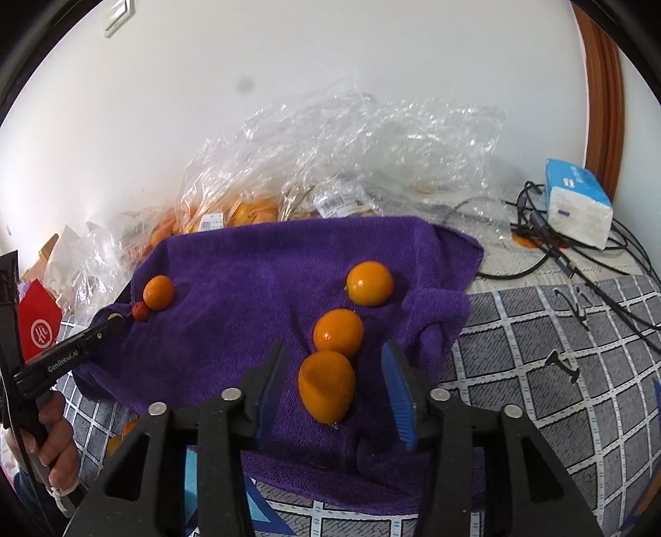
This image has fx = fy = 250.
> What's the minimum gripper opening that fits around the smaller orange at [370, 284], in meters? Answer in JSON.
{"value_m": 0.034}
> Give the 3D distance separating the purple towel at [251, 286] and the small orange fruit at [326, 377]. Measure in meters. Answer in JSON.
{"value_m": 0.139}
> Can you see whether the smaller orange at [370, 284] or the small orange fruit at [326, 377] is farther from the camera? Answer in JSON.
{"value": "smaller orange"}
> How far does the camera sit from the purple towel at [251, 286], in meters? Answer in JSON.
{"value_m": 0.233}
